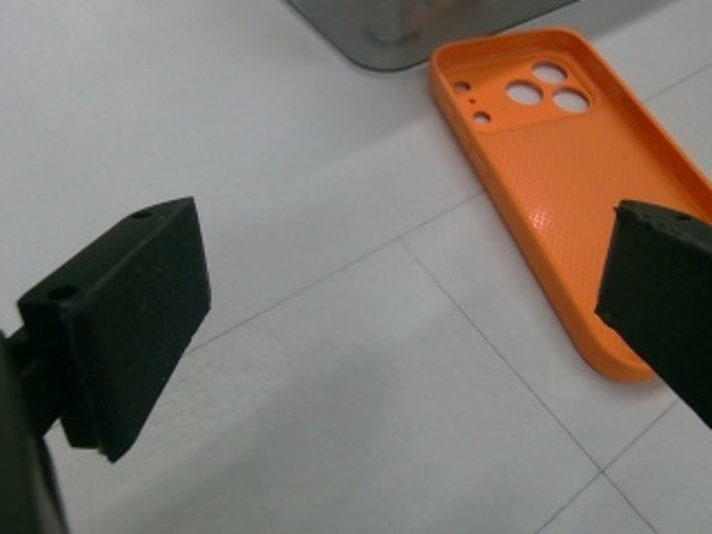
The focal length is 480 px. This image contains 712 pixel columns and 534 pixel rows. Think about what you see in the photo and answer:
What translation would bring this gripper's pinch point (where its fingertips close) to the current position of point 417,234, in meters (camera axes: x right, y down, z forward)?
(0.014, -0.007, 0.063)

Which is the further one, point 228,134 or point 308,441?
point 228,134

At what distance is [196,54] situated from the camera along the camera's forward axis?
8.81 inches

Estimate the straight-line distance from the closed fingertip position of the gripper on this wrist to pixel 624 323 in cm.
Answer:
4.9

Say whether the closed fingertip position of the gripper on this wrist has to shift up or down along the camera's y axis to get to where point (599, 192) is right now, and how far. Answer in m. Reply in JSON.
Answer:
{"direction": "up", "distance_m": 0.024}

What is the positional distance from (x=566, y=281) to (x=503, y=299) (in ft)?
0.066

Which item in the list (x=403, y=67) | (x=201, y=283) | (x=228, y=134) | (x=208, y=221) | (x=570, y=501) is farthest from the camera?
(x=403, y=67)

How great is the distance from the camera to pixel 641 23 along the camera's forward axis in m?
0.245

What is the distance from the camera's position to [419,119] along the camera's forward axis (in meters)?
0.203

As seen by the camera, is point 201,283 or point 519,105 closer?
point 201,283

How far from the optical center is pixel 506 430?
134mm

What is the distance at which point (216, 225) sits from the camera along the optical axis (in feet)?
0.562

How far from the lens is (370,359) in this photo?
14.5 cm

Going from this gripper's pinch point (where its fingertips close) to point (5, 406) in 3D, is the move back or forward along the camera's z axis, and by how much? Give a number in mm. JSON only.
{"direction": "back", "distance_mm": 53}

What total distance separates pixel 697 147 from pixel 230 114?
196mm

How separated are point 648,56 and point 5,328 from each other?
289 mm

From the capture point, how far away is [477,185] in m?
0.184

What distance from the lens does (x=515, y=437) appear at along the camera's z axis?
0.133 meters

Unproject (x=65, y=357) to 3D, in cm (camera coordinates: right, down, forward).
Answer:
(-3.9, 1.2, 6.6)

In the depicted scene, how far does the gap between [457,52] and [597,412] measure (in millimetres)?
158

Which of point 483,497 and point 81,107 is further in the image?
point 81,107

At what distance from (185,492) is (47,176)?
0.129 metres

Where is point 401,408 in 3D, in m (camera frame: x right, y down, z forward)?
(0.013, 0.040, 0.137)

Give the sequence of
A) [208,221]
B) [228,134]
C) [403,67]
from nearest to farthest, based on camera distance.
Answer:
[208,221] → [228,134] → [403,67]

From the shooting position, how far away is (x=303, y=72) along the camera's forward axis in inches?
8.59

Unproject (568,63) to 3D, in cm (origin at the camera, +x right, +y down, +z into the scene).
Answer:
(9.9, -9.5, 22.0)

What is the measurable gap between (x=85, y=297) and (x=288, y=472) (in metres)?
0.082
